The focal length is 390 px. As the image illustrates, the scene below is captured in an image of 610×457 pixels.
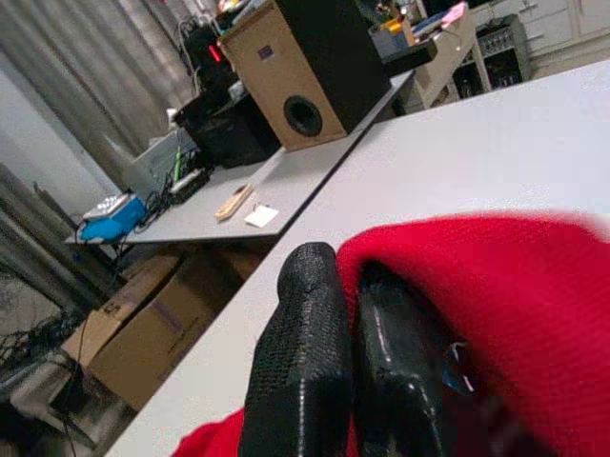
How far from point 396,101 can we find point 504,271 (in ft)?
3.87

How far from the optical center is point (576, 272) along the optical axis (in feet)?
0.21

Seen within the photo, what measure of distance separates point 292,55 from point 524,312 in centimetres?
91.4

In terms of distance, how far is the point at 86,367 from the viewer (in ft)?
3.72

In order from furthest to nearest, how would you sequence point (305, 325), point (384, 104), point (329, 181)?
point (384, 104)
point (329, 181)
point (305, 325)

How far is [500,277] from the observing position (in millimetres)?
64

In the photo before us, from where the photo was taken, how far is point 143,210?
54.64 inches

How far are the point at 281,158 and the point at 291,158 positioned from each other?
5.7 cm

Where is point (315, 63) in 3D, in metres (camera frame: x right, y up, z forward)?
(0.013, 0.389, 0.868)

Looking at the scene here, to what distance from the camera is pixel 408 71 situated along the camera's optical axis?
112.0 cm

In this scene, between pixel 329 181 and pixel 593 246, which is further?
pixel 329 181

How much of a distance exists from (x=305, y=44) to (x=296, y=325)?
2.957 ft

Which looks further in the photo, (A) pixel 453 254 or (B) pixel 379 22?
(B) pixel 379 22

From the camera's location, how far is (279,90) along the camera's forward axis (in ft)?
3.16

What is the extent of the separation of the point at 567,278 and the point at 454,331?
2.1 centimetres

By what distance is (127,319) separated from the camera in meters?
1.32

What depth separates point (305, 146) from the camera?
41.25 inches

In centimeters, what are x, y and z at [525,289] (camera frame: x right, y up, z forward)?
(3.6, -0.9, 6.3)

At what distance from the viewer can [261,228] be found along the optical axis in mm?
775

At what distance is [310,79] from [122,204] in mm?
848

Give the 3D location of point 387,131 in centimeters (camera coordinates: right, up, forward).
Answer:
(17.4, 22.5, 84.7)

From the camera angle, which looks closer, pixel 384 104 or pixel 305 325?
pixel 305 325

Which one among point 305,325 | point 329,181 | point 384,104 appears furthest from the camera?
point 384,104
